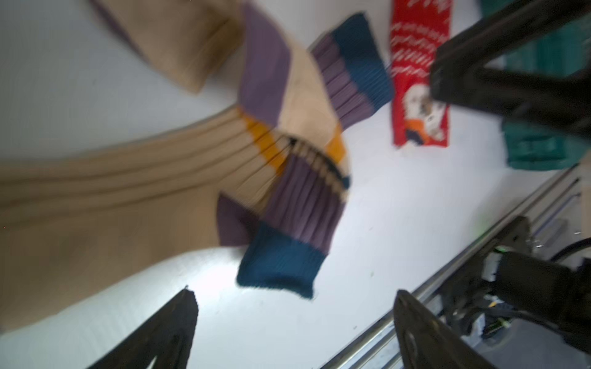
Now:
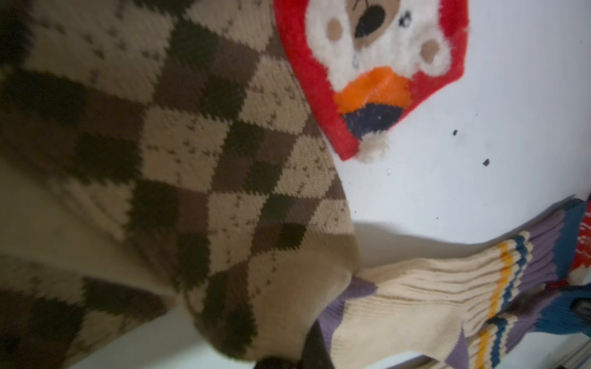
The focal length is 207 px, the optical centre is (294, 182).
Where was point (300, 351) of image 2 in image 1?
moved
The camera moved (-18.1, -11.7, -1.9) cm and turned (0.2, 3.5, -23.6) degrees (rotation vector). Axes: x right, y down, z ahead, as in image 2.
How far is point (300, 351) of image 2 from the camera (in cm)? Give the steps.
Match in image 1: it moved, so can't triangulate
Depth ~ 6.4 cm
